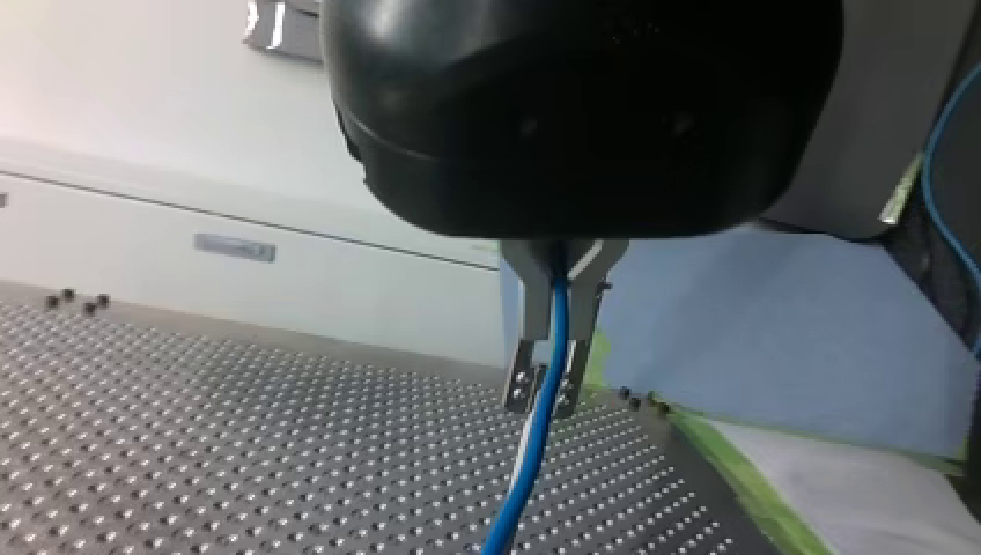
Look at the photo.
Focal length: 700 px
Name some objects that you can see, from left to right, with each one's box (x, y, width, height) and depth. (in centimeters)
- green tape: [583, 326, 28, 62], 72.2 cm
- blue sheet: [599, 227, 380, 231], 97.2 cm
- green tape: [671, 412, 160, 143], 52.4 cm

